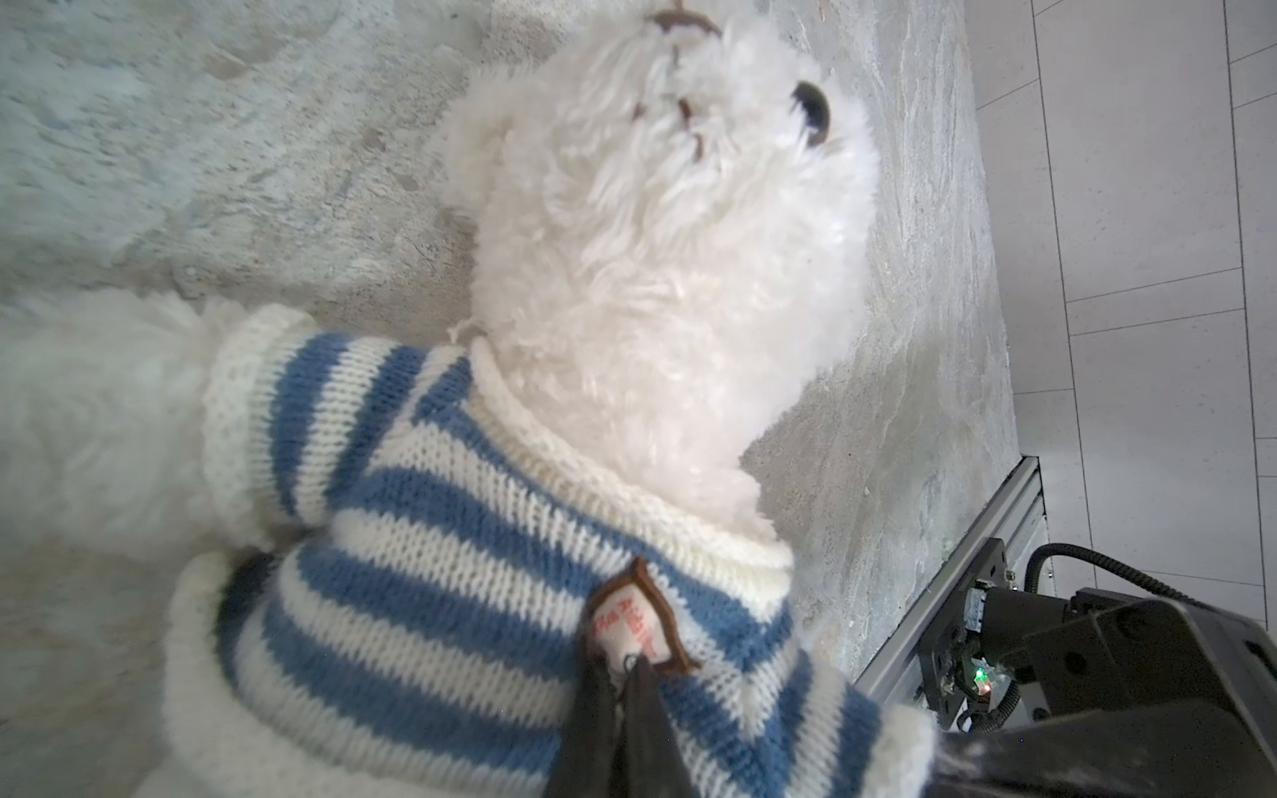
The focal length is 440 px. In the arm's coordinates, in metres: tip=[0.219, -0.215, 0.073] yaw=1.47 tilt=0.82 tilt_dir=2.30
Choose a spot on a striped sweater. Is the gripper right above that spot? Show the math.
Striped sweater: pixel (449, 539)
Spot straight below the gripper: (491, 607)
Gap right in the image ≈ -0.033 m
Gap up in the image ≈ 0.030 m
Image right, in the arm's axes = (cos(yaw), sin(yaw)) = (cos(1.47), sin(1.47)) = (0.101, 0.995)
Image up, in the arm's axes = (-sin(yaw), cos(yaw)) = (-0.995, 0.101)
Move = gap right × image right + gap up × image up = -0.033 × (0.101, 0.995) + 0.030 × (-0.995, 0.101) = (-0.033, -0.030) m
Goal = tip + move = (0.219, -0.215) + (-0.033, -0.030) = (0.186, -0.245) m
Length of the move = √((-0.033)² + (-0.030)²) = 0.045 m
Lined up (within 0.02 m)? 0.045 ≥ 0.02, so no
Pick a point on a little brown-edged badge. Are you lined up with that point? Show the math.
Little brown-edged badge: pixel (632, 626)
Spot straight below the gripper: (491, 607)
Gap right in the image ≈ -0.004 m
Gap up in the image ≈ 0.015 m (measured in the arm's xy plane; from this camera angle, the point appears below the landing spot)
Image right, in the arm's axes = (cos(yaw), sin(yaw)) = (cos(1.47), sin(1.47)) = (0.101, 0.995)
Image up, in the arm's axes = (-sin(yaw), cos(yaw)) = (-0.995, 0.101)
Move = gap right × image right + gap up × image up = -0.004 × (0.101, 0.995) + 0.015 × (-0.995, 0.101) = (-0.015, -0.002) m
Goal = tip + move = (0.219, -0.215) + (-0.015, -0.002) = (0.204, -0.217) m
Length of the move = √((-0.015)² + (-0.002)²) = 0.015 m
Lined up (within 0.02 m)? 0.015 < 0.02, so yes
